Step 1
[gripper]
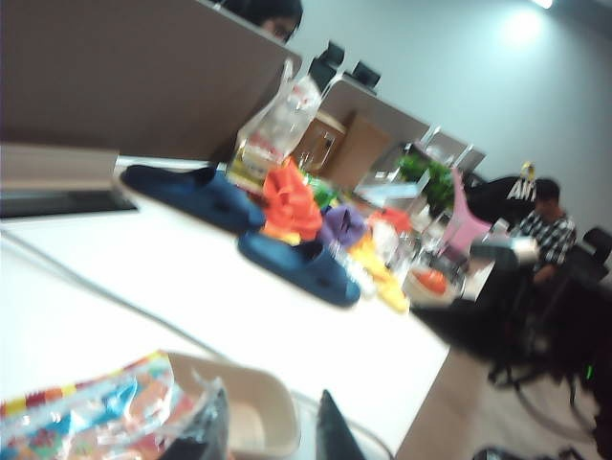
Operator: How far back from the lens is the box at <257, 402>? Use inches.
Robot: 20.8
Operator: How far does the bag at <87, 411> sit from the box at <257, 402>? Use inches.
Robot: 11.5
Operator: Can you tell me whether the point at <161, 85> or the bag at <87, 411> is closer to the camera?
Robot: bag at <87, 411>
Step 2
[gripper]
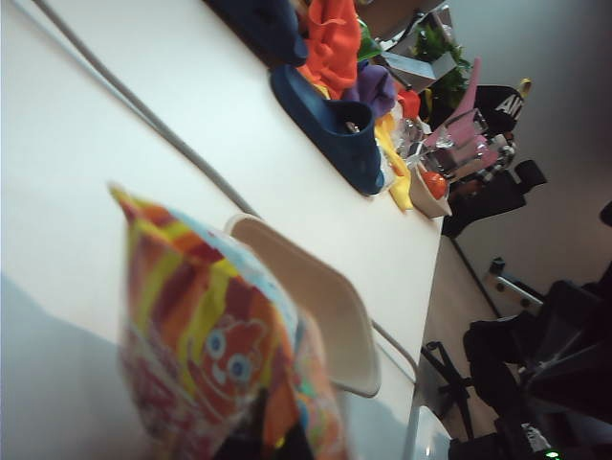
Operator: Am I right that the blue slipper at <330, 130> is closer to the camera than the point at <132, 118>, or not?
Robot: No.
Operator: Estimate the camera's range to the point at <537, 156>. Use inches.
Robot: 173.6
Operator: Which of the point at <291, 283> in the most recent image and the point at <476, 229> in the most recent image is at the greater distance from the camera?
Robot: point at <476, 229> in the most recent image
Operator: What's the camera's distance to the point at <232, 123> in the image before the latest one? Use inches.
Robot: 39.1
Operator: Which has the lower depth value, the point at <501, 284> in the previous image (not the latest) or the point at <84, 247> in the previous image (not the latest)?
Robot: point at <501, 284> in the previous image (not the latest)
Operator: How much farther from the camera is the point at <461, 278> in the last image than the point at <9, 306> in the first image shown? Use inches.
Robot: 174.2
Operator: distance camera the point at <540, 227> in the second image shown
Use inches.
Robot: 185.2
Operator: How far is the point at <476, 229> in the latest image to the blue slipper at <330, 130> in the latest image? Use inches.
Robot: 189.7
